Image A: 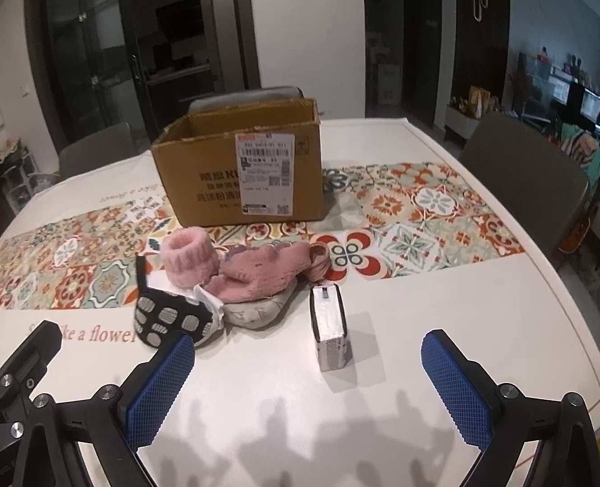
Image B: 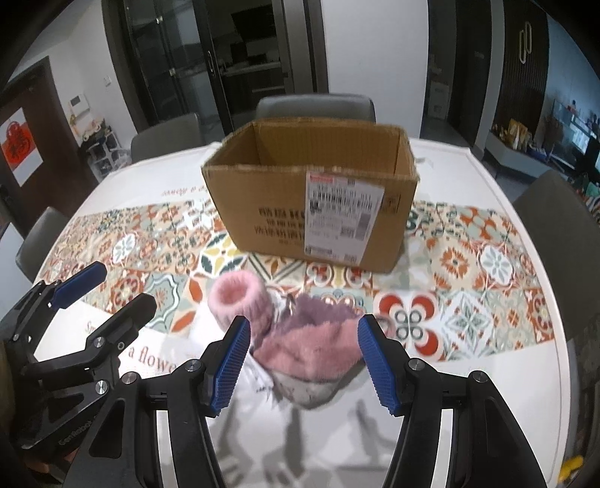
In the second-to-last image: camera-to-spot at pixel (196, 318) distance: 25.5 cm
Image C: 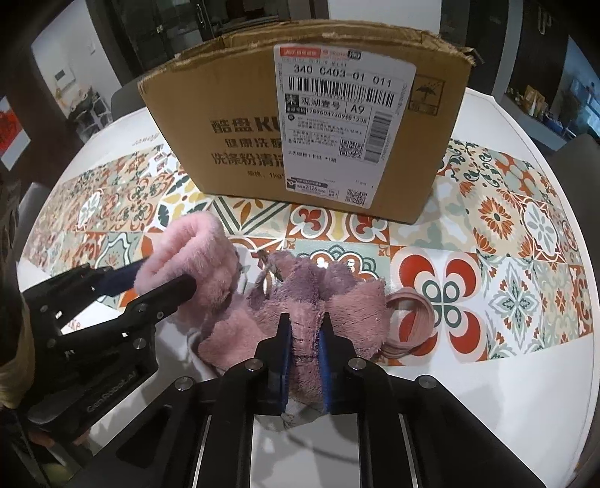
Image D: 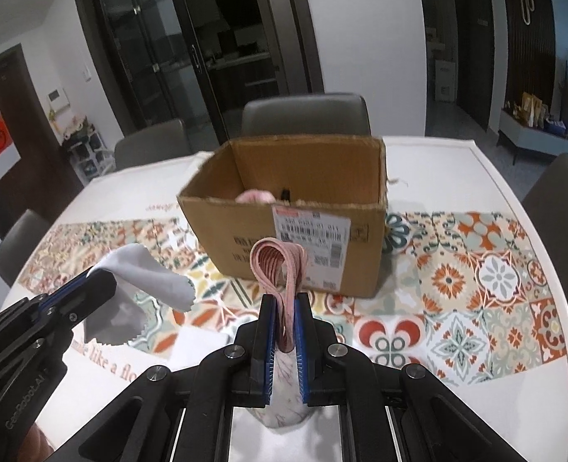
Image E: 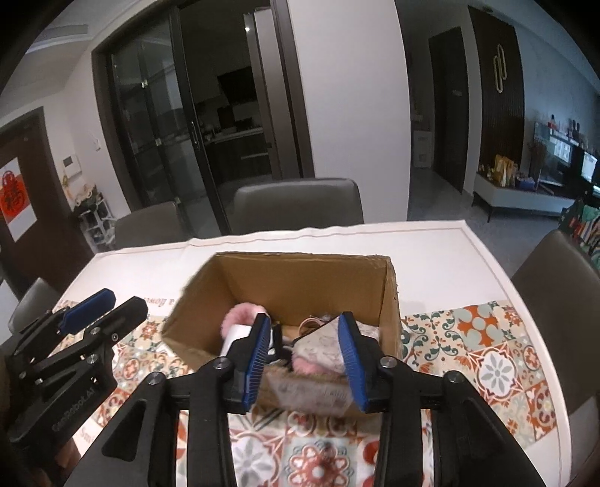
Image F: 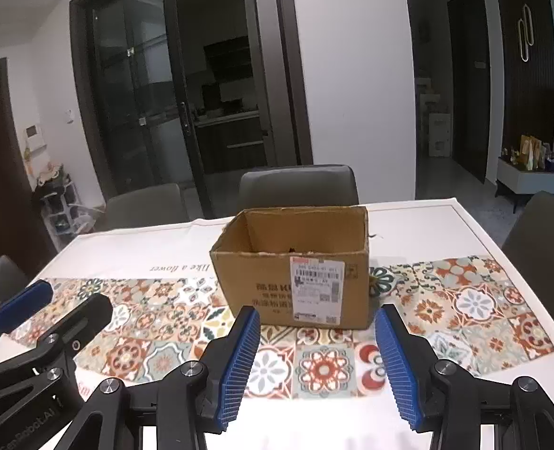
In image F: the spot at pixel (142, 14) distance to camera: 137.8 cm
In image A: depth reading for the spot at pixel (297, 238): 38.8 cm
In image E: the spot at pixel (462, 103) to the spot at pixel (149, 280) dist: 307.3 cm
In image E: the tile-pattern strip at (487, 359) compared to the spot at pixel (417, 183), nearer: The tile-pattern strip at (487, 359)
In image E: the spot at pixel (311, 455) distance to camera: 20.3 cm
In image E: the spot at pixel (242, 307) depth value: 33.6 cm
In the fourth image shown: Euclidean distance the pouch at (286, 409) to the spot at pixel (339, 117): 64.8 cm
